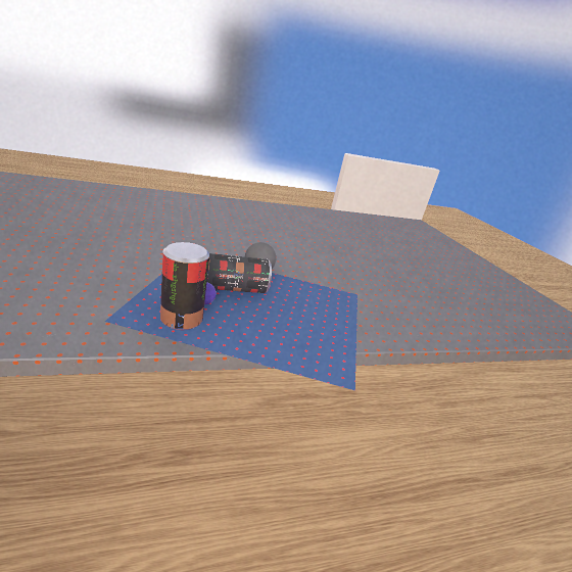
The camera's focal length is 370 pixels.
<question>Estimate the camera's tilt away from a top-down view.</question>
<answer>about 63 deg</answer>
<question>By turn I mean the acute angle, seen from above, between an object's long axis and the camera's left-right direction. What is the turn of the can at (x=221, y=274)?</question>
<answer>about 10 deg</answer>
